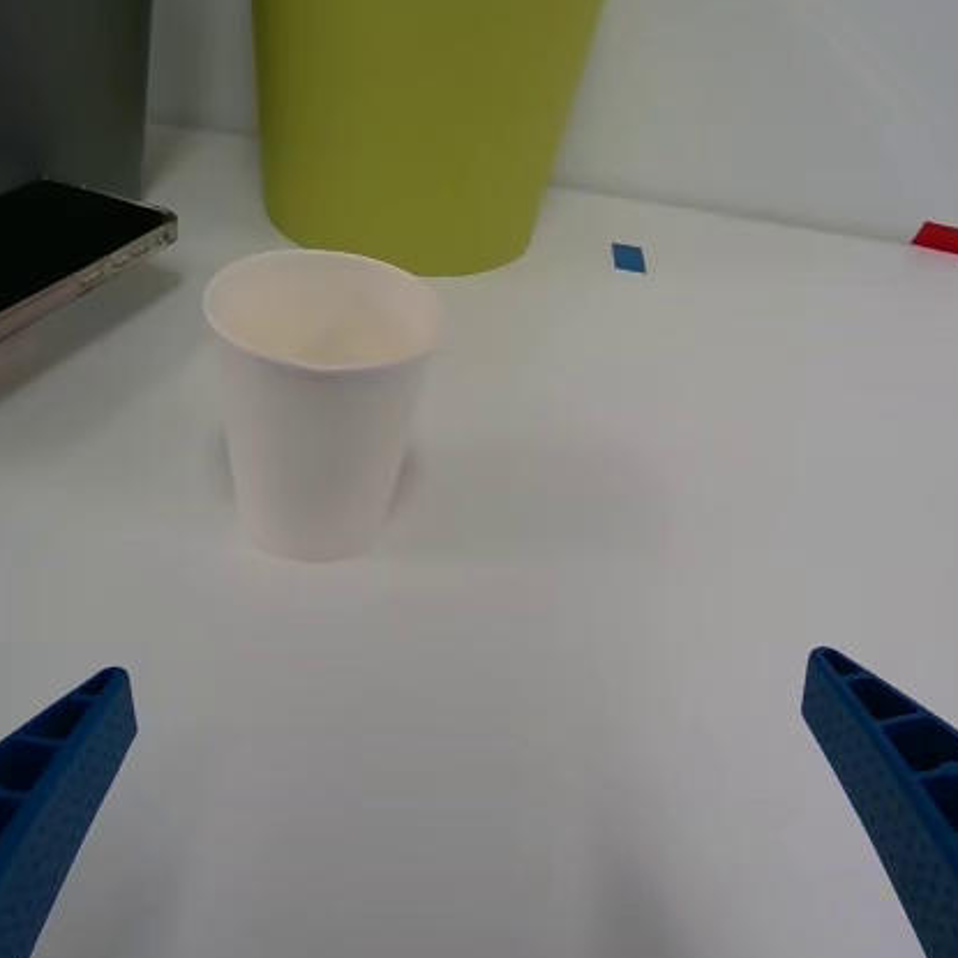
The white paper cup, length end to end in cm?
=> 10.1
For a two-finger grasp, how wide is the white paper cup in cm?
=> 5.6
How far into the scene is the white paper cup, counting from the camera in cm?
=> 24.7
